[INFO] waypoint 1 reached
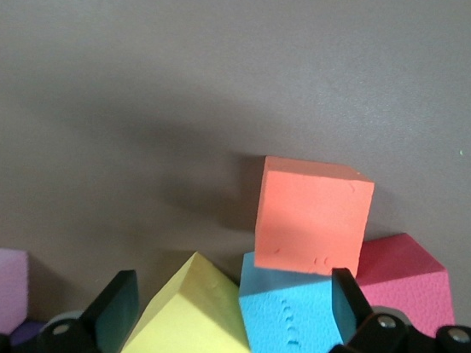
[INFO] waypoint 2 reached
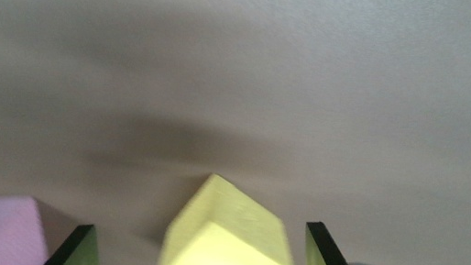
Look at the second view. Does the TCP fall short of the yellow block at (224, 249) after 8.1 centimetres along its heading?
no

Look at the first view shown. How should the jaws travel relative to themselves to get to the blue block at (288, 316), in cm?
right 3.0 / down 4.2 / forward 2.8

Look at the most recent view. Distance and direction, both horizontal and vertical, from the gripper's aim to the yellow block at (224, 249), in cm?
right 1.0 / down 3.2

